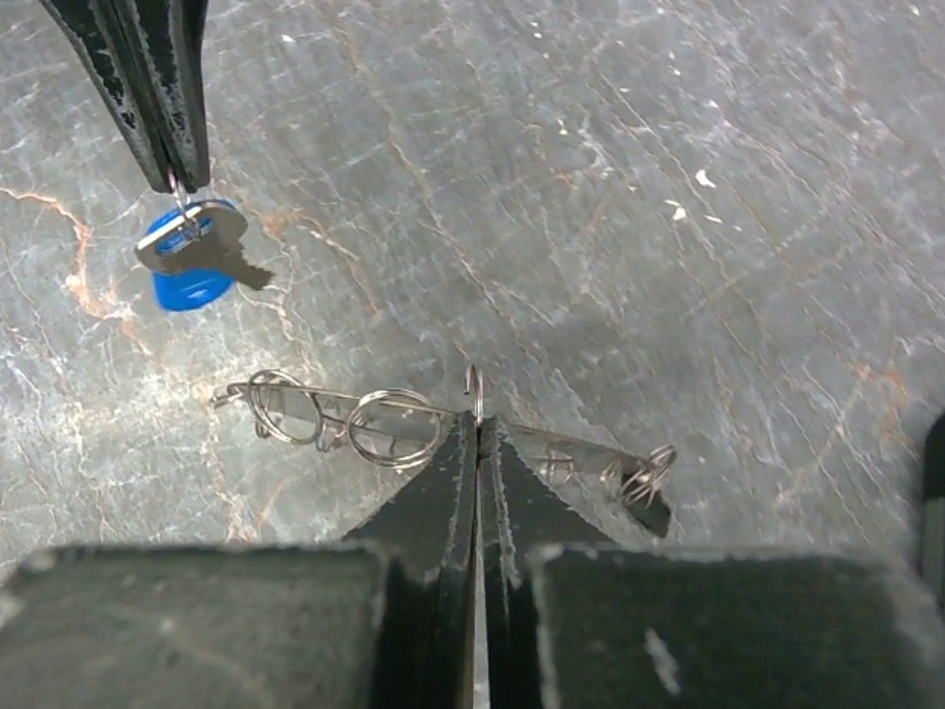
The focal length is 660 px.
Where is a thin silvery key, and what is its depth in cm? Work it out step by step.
Location: (197, 242)
Edge pixels: (203, 267), (214, 201)
Apparent size = √((214 - 203)² + (267 - 201)²) = 67 px
Actual size ≈ 1.6 cm
Depth = focal length · actual size / apparent size = 660 · 1.6 / 67 = 15.8 cm
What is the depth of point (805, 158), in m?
0.34
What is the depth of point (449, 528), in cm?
8.4
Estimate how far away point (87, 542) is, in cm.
27.9
